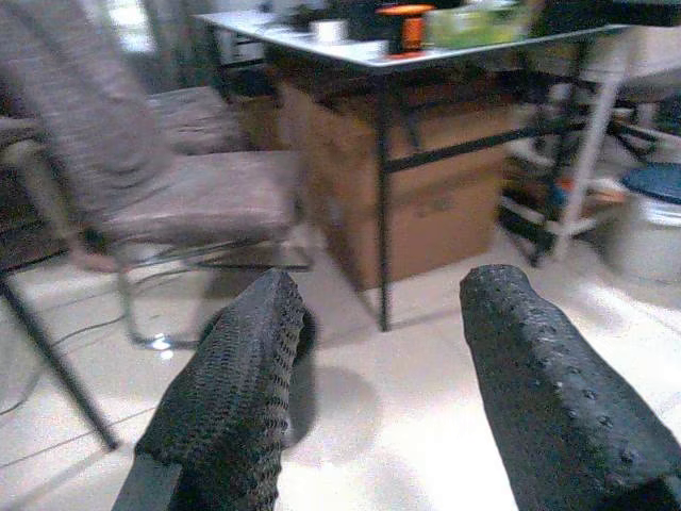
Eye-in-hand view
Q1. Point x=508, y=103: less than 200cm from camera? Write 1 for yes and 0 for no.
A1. 1

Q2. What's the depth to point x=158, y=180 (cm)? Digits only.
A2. 109

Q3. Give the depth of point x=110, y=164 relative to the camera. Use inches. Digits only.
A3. 39

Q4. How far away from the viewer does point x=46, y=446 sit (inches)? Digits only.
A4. 37

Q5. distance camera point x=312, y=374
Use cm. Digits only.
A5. 86

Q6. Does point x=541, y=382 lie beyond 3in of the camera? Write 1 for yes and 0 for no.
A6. 0

